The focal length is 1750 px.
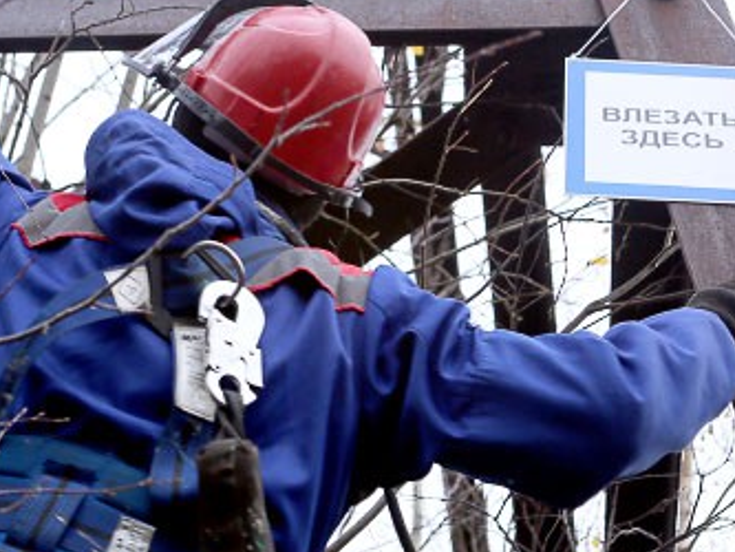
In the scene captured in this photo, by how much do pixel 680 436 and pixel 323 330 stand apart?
0.69 meters

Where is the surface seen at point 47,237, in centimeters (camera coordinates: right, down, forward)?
(-56, -7, 309)

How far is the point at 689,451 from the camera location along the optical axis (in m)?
6.34

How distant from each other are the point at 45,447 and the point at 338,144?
1.01 meters

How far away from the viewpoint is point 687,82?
3.96 meters

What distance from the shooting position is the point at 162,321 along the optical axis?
2879mm

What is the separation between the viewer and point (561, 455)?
3.00m

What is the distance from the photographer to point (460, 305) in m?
3.00

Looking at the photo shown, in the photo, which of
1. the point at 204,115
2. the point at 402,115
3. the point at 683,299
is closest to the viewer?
the point at 204,115

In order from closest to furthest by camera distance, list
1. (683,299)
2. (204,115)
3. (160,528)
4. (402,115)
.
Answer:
1. (160,528)
2. (204,115)
3. (683,299)
4. (402,115)

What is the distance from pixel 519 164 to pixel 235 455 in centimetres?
244

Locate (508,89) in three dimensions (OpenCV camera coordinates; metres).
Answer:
(0.37, -0.48, 4.53)

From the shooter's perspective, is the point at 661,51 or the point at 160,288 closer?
the point at 160,288

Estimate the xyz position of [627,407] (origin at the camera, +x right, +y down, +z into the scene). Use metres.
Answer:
(0.45, 0.22, 3.00)

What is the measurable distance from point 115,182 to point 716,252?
1.39 meters

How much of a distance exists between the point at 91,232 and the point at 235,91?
59 cm

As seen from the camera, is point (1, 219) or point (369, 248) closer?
point (1, 219)

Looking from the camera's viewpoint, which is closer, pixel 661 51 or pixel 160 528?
pixel 160 528

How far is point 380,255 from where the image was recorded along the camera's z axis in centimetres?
522

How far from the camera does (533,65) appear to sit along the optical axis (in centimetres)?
448

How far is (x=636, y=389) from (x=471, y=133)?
1.82 m

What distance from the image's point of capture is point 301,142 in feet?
11.6

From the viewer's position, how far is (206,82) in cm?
360
